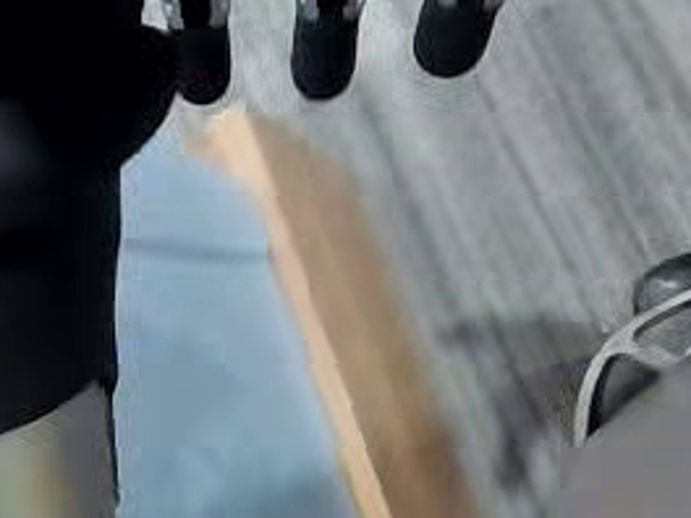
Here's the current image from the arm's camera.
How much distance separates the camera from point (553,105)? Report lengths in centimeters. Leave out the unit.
60.6
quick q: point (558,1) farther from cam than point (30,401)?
yep
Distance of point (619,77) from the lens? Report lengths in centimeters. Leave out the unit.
59.7
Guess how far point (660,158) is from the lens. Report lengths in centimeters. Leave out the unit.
58.2
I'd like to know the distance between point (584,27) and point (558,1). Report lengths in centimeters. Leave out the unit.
2.8
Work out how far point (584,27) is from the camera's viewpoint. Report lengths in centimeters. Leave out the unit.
60.7
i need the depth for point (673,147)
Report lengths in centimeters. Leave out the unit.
58.1
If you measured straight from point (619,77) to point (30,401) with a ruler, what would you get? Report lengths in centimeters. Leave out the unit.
59.6
